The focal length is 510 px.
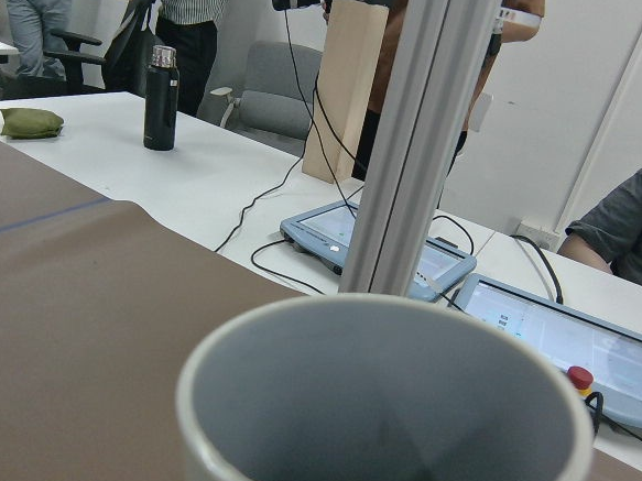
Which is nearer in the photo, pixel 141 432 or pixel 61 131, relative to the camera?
pixel 141 432

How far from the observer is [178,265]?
57.1 centimetres

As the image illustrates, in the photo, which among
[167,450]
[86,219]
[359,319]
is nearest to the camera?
[359,319]

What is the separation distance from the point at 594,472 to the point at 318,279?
465 mm

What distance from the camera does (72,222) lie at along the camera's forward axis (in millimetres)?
609

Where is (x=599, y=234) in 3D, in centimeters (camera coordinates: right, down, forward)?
(65.7, -1.3, 121.3)

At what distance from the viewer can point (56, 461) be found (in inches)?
13.19

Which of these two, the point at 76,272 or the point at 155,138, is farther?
the point at 155,138

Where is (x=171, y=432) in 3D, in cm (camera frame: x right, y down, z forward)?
(-11.0, 14.1, 37.4)

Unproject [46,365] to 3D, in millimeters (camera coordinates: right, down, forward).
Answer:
(-220, 101, 406)

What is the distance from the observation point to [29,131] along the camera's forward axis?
1084mm

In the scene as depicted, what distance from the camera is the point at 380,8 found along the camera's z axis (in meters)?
1.065

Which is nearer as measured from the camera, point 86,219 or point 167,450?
point 167,450

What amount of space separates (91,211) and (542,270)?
80.5cm

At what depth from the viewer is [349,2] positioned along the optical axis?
41.59 inches

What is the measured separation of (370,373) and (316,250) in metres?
0.671

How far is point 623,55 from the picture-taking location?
1.929 meters

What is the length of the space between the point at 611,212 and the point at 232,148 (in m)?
0.931

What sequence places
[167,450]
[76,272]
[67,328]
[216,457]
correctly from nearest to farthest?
[216,457] < [167,450] < [67,328] < [76,272]

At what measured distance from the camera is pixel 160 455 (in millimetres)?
356

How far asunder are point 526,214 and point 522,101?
49.1 centimetres

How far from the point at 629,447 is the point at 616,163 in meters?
1.766

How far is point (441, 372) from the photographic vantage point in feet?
0.493
